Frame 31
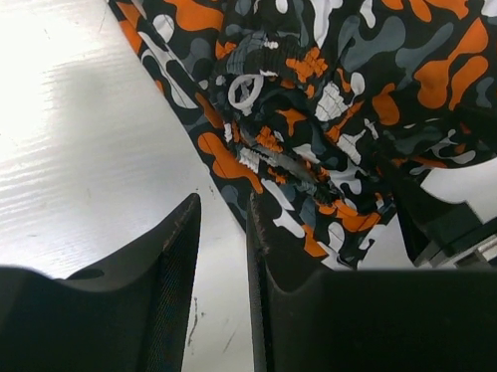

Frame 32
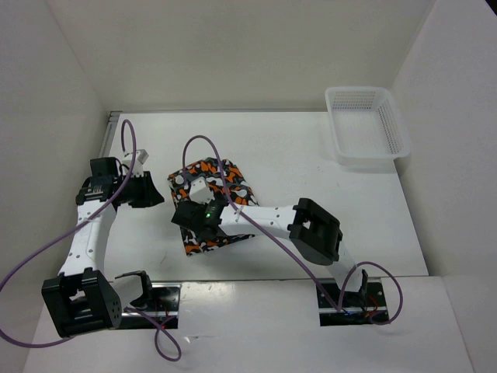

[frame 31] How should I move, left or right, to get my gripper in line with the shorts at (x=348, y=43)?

right

